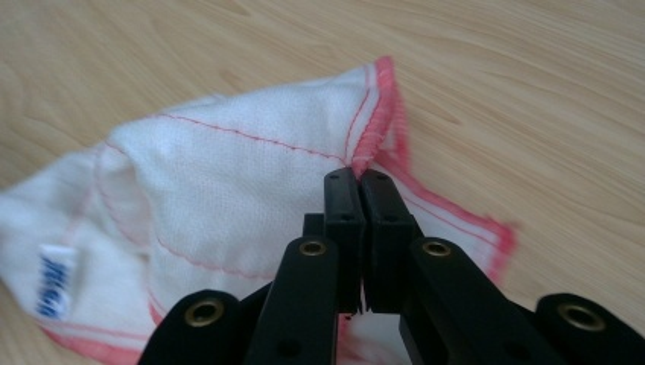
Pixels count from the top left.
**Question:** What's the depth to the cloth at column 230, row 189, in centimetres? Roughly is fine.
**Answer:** Roughly 15cm from the viewpoint.

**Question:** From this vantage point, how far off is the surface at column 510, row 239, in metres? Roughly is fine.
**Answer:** It's 0.15m away.

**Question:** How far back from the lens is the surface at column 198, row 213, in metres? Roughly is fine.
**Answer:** Roughly 0.14m.

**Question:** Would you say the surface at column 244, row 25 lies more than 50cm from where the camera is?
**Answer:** No

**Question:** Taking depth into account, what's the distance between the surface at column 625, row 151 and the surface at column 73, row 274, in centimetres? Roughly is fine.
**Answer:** It's about 27cm.

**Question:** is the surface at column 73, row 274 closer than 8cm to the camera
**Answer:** No

